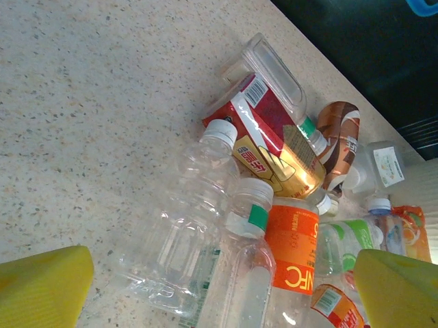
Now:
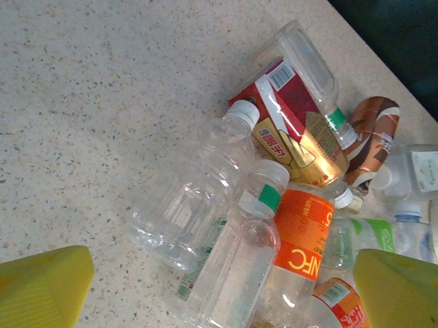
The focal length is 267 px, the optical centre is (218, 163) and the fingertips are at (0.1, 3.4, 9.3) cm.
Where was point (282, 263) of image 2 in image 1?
[280, 283]
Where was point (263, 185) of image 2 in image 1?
[250, 206]
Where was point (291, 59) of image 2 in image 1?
[261, 72]
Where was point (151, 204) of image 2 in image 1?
[135, 245]
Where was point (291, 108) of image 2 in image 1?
[268, 123]
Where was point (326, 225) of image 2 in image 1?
[315, 237]
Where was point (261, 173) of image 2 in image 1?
[246, 193]
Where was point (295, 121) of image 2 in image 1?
[273, 137]
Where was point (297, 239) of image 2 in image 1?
[290, 256]
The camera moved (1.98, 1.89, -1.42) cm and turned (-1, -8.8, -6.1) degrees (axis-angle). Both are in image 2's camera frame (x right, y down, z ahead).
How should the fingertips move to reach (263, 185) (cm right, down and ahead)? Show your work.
Same point in image 1: (250, 206)
Lens distortion: small
With the camera's turn undone = (250, 206) rotated by (1, 8.8, 6.1) degrees = (288, 208)
Shift in x = 288 - 263 = 25 px
Pixels from centre = 288 - 218 = 70 px
Depth = (focal length * move right - pixels from centre * move ahead) / shift = (267 * 1.98 - 70 * (-1.42)) / 25 = (528.66 - (-99.4)) / 25 = 628.06 / 25 = 25.1 cm
Right of the camera = (x - centre x) * depth / focal length = (263 - 218) * 25.1 / 267 = 4.2 cm
Down from the camera = (y - centre y) * depth / focal length = (185 - 163) * 25.1 / 267 = 2.1 cm
Offset = (right, down, depth) - fingertips = (4.2, 2.1, 25.1) - (0.1, 3.4, 9.3) = (4.1, -1.3, 15.8) cm
Between the fingers? no
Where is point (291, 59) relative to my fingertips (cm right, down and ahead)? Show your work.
Same point in image 1: (261, 72)
Lens distortion: small
With the camera's turn undone = (261, 72) rotated by (1, 8.8, 6.1) degrees = (315, 71)
Shift in x = 315 - 291 = 24 px
Pixels from centre = 315 - 218 = 97 px
Depth = (focal length * move right - pixels from centre * move ahead) / shift = (267 * 1.98 - 97 * (-1.42)) / 24 = (528.66 - (-137.74)) / 24 = 666.4 / 24 = 27.8 cm
Right of the camera ~ 7.6 cm
Down from the camera ~ -11.0 cm
Offset = (right, down, depth) - fingertips = (7.6, -11.0, 27.8) - (0.1, 3.4, 9.3) = (7.5, -14.4, 18.5) cm
Between the fingers? no
